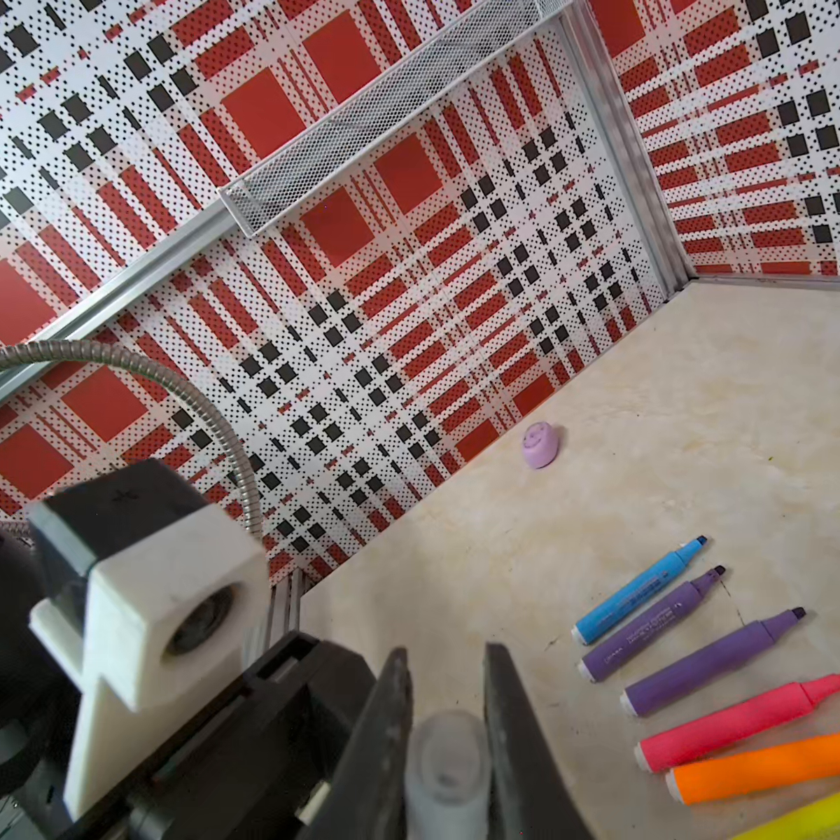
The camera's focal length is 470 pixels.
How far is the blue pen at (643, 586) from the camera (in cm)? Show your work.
Actual size ~ 12.4 cm
Opposite edges: (575, 639), (706, 538)
Size in the image = sqrt((706 - 575)**2 + (639 - 538)**2) = 165 px
Depth = focal length * actual size / size in the image = 470 * 12.4 / 165 = 35.3 cm
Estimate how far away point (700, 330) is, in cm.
58.6
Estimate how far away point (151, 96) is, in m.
0.521
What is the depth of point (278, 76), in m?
0.551
